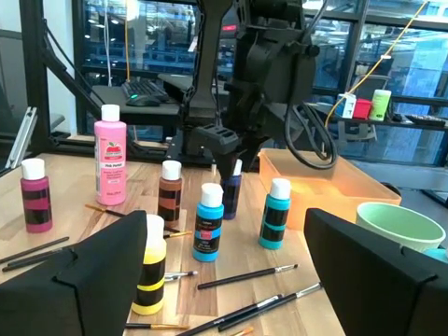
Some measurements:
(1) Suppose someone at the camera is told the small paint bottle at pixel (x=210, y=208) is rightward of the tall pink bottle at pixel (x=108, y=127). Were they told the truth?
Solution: Yes.
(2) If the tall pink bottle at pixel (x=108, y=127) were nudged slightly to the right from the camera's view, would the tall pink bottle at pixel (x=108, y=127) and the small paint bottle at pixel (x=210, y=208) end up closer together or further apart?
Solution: Closer together.
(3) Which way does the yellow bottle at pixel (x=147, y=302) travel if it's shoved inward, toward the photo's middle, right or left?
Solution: Right.
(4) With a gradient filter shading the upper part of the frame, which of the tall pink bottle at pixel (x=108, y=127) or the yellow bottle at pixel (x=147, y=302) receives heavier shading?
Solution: The tall pink bottle.
